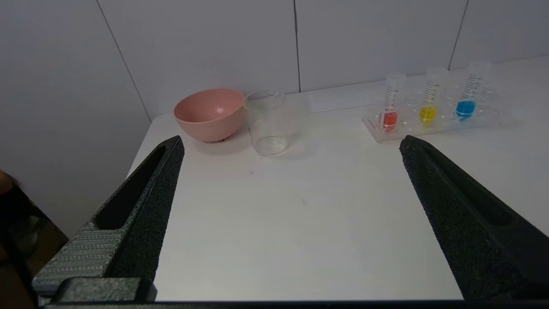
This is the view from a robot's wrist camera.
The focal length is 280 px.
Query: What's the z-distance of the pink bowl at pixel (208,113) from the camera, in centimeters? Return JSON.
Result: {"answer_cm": 62.6}
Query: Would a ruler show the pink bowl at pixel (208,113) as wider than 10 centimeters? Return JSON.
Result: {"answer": true}
